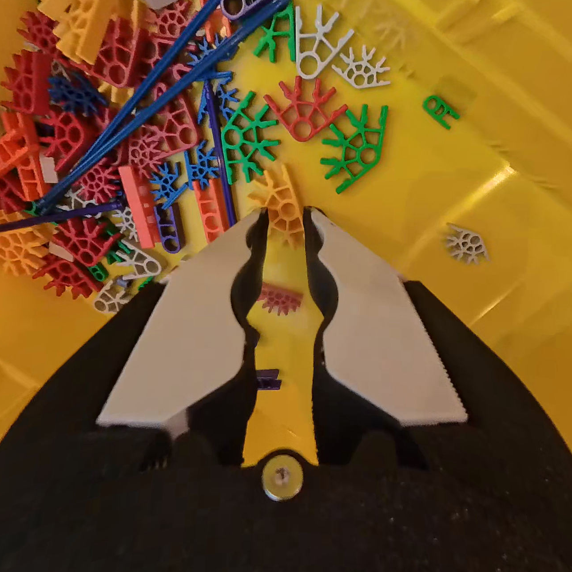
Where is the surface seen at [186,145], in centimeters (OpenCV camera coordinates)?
(-4.1, -5.9, 14.3)

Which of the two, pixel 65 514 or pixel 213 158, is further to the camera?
pixel 213 158

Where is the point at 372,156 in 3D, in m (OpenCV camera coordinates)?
(0.036, -0.054, 0.141)

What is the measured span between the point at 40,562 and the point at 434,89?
152 mm

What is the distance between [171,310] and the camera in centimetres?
8.9

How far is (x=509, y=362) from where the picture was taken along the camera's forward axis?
0.177 meters

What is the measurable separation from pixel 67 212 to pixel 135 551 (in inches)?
6.22

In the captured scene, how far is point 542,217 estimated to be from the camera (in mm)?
143

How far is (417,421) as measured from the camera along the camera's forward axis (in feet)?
0.217

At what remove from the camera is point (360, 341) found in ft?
0.265

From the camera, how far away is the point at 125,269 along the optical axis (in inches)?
7.30

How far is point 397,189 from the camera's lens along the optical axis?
146 mm

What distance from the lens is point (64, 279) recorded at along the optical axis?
18.5 centimetres

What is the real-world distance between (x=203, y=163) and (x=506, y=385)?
0.133m

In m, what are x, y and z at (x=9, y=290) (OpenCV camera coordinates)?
(-0.137, 0.000, 0.181)

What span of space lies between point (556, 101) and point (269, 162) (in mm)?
100

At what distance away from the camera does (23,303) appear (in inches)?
7.13

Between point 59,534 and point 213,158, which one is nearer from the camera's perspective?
point 59,534

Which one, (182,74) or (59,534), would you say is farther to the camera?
(182,74)

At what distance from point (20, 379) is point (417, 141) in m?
0.195

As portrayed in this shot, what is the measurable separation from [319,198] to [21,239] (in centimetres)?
14.4
